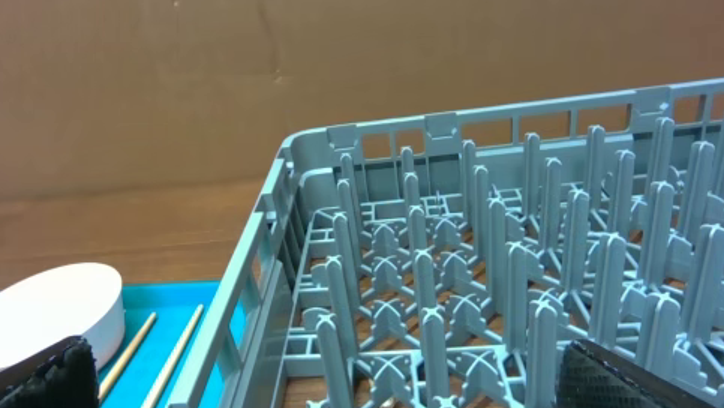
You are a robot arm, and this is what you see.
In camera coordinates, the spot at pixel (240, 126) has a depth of 24.3 inches.
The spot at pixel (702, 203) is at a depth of 15.0 inches.
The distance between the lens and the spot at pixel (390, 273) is 15.1 inches.
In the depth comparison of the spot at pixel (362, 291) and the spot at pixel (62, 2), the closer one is the spot at pixel (362, 291).
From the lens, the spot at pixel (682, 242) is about 14.4 inches away.
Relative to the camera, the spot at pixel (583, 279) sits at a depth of 14.5 inches.
